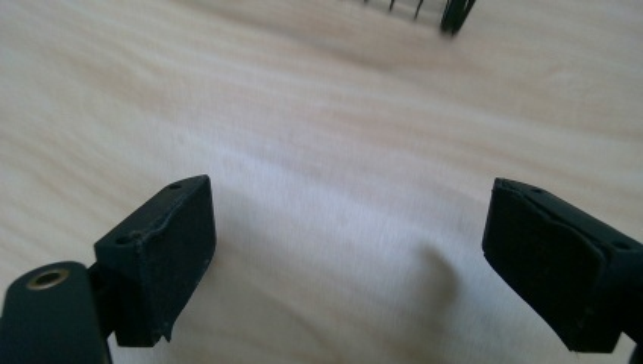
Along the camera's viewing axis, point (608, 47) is 6.7 inches out.
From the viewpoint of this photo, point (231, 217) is 4.3 inches away.
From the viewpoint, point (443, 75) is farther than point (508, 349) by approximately 2.0 inches.
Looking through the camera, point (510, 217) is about 3.3 inches away.
